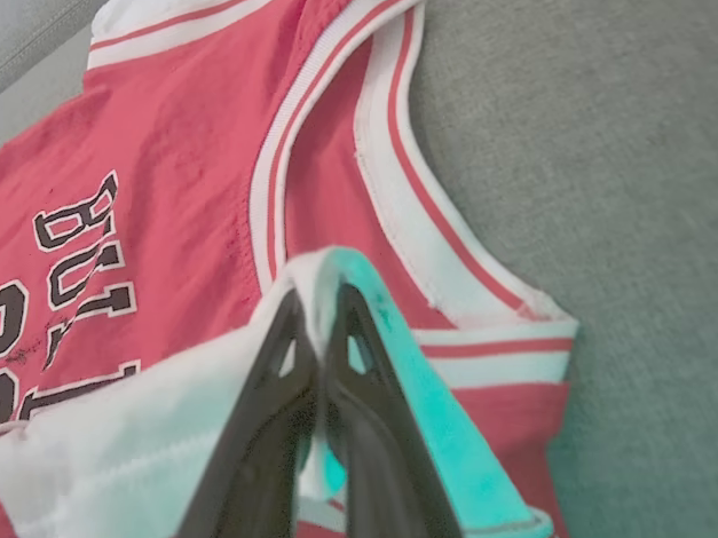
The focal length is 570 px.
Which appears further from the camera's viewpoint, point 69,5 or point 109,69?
point 69,5

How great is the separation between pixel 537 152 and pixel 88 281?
7.36 inches

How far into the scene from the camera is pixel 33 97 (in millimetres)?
376

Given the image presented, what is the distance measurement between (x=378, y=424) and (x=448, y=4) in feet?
0.61

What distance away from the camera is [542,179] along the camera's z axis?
17.0 cm

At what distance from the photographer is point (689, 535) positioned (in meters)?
0.13

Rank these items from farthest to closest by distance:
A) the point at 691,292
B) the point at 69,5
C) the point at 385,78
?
1. the point at 69,5
2. the point at 385,78
3. the point at 691,292

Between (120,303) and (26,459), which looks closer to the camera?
(26,459)

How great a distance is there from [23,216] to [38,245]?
3.1cm

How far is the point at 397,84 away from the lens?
198 mm

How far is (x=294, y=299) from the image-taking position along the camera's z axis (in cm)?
9.7

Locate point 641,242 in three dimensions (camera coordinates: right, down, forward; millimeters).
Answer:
(74, -7, 153)

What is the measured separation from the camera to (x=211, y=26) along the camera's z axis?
0.26m

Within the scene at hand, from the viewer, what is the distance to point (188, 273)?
20.7 cm

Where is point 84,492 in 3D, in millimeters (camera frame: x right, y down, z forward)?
(-72, 59, 143)

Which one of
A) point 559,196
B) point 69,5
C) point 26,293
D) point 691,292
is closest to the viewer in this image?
point 691,292

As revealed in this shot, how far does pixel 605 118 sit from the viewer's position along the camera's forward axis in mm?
168

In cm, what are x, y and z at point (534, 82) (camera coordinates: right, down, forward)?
(5.6, -6.0, 18.3)

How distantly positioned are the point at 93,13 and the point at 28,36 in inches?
3.22

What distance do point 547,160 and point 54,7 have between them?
566mm

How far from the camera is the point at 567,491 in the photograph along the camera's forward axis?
0.466 feet

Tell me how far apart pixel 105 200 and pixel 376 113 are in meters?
0.14
